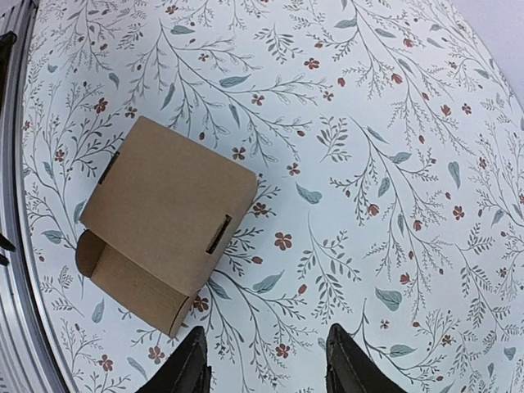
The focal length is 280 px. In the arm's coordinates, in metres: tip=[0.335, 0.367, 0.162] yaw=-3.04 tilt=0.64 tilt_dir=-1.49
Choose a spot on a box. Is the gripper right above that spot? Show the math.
Box: at (168, 205)
Going straight down, the gripper lands at: (263, 288)
Error right in the image: about -0.069 m
Error up in the image: about 0.066 m
Image right, in the arm's axes = (cos(yaw), sin(yaw)) = (cos(-3.04), sin(-3.04)) = (-0.995, -0.101)
Image up, in the arm's axes = (-sin(yaw), cos(yaw)) = (0.101, -0.995)
Move = error right * image right + error up * image up = -0.069 * (-0.995, -0.101) + 0.066 * (0.101, -0.995) = (0.075, -0.059) m
Target = tip + move = (0.335, 0.367) + (0.075, -0.059) = (0.410, 0.308) m
Length of the move = sqrt(0.075^2 + (-0.059)^2) = 0.095 m
Lined up (within 0.02 m)? 0.095 >= 0.02, so no
